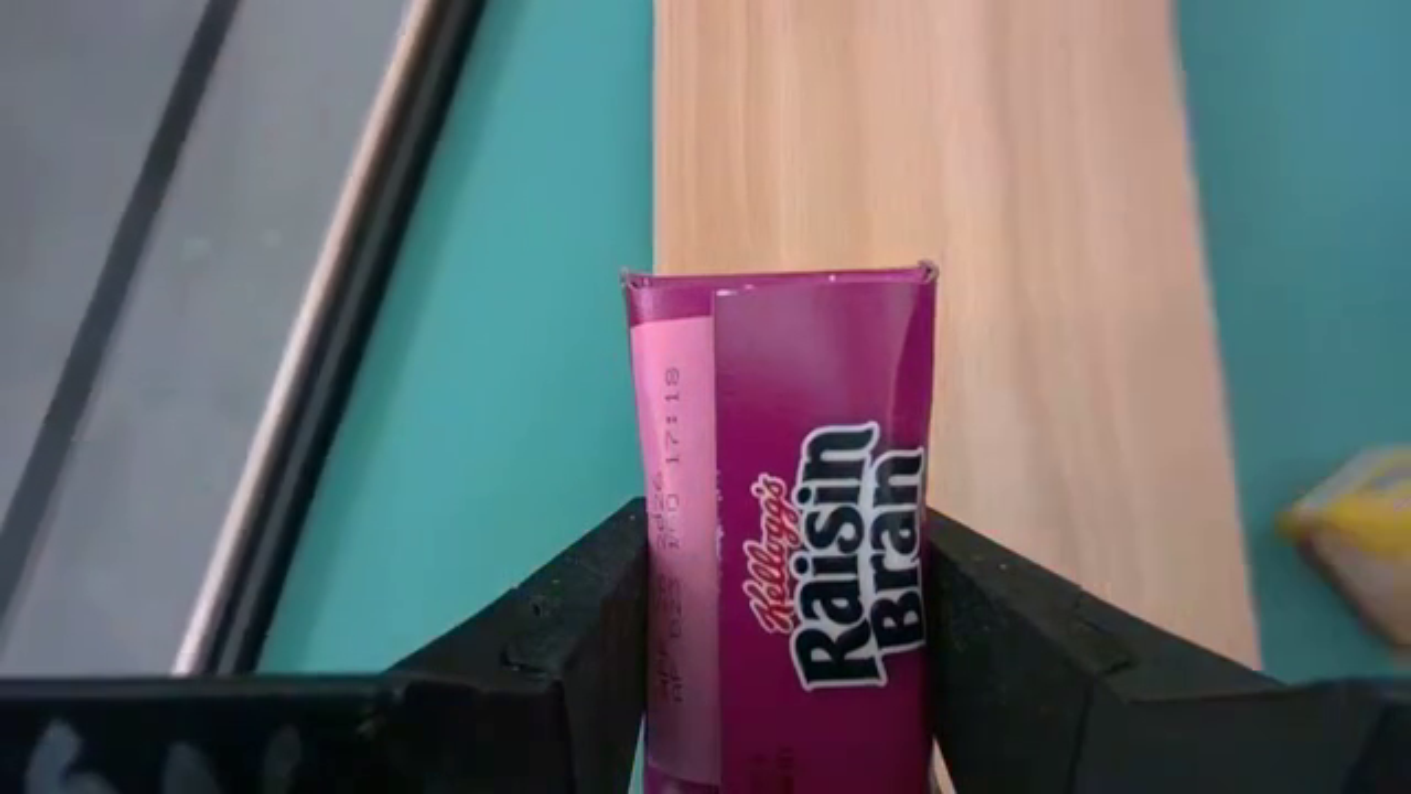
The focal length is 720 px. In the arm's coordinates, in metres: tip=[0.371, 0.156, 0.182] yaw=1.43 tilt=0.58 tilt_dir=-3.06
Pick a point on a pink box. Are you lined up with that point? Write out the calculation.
Pink box: pixel (785, 541)
Spot straight below the gripper: (778, 529)
Gap right in the picture ≈ 0.002 m
Gap up in the picture ≈ -0.003 m
Picture right, in the arm's axes = (cos(yaw), sin(yaw)) = (cos(1.43), sin(1.43)) = (0.140, 0.990)
Picture up, in the arm's axes = (-sin(yaw), cos(yaw)) = (-0.990, 0.140)
Move = gap right × picture right + gap up × picture up = 0.002 × (0.140, 0.990) + (-0.003) × (-0.990, 0.140) = (0.003, 0.002) m
Goal = tip + move = (0.371, 0.156) + (0.003, 0.002) = (0.374, 0.158) m
Distance to move = √(0.003² + 0.002²) = 0.004 m
Lined up (within 0.02 m)? 0.004 < 0.02, so yes
